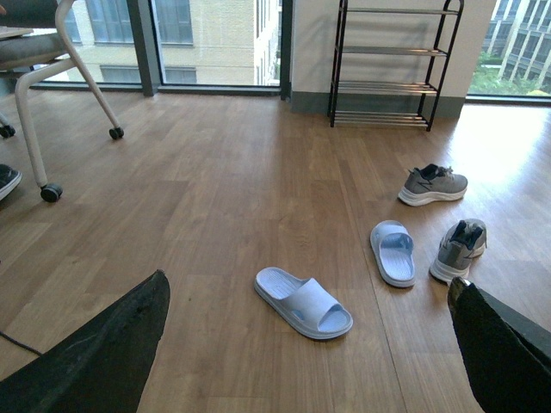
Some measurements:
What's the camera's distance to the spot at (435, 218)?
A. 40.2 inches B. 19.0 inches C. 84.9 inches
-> A. 40.2 inches
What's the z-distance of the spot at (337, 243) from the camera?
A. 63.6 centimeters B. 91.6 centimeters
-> B. 91.6 centimeters
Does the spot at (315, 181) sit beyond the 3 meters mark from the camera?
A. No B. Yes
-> A. No
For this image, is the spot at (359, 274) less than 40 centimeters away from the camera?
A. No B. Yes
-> A. No
